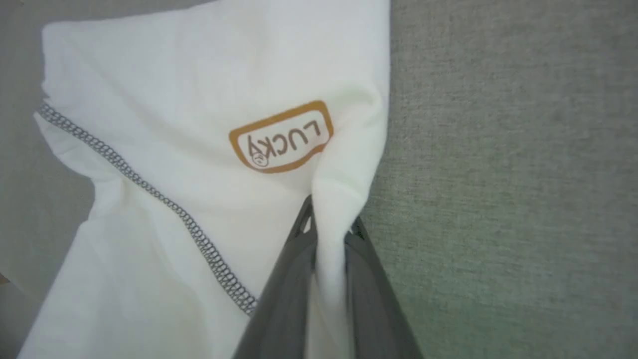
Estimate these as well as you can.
I'd like the distance from the camera to the surface at x=435, y=309. Report lengths in inches.
3.7 in.
What's the camera's distance to the surface at x=531, y=41? Report lengths in inches.
3.1 in.
how far away is the surface at x=515, y=13 from the camera in this shot
Report lengths in inches.
3.2 in.
What depth does the camera see the surface at x=555, y=44 at? Report lengths in inches.
3.0 in.
the camera and the surface at x=487, y=31 more than 6.6 in apart? (yes/no)
No.
How far do you reckon the surface at x=435, y=309 is from the surface at x=515, y=13? Report lengths in inches.
4.4 in.
Range to the surface at x=534, y=30? Report lengths in inches.
3.1 in.
